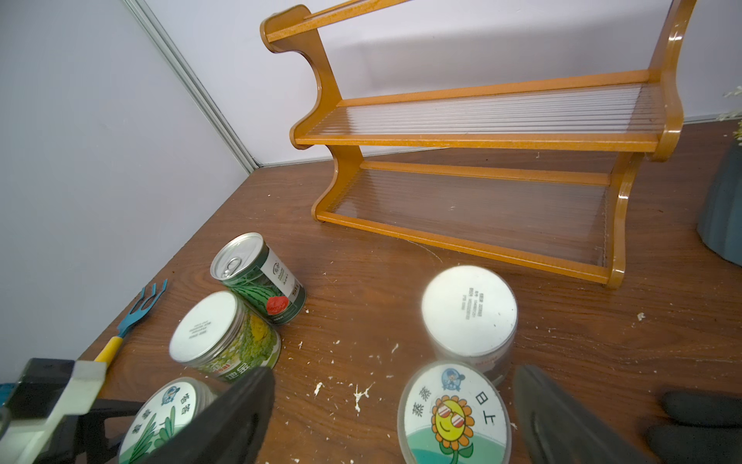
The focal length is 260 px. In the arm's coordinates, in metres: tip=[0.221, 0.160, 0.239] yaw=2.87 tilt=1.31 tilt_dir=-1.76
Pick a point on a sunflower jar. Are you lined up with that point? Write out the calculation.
Sunflower jar: pixel (453, 413)
Spot straight below the gripper: below the image
Offset right in the image: about 0.015 m
Offset up in the image: about 0.026 m
Image right, in the arm's axes = (cos(yaw), sin(yaw)) = (cos(2.87), sin(2.87)) = (-0.963, 0.268)
Image up, in the arm's axes = (-sin(yaw), cos(yaw)) = (-0.268, -0.963)
Move = offset right * image right + offset up * image up = 0.015 * (-0.963, 0.268) + 0.026 * (-0.268, -0.963) = (-0.021, -0.021) m
New position = tip + move = (0.221, 0.160) + (-0.021, -0.021) = (0.200, 0.139) m
Length of the move = sqrt((-0.021)^2 + (-0.021)^2) = 0.030 m
Lined up (within 0.02 m)? 0.030 >= 0.02, so no
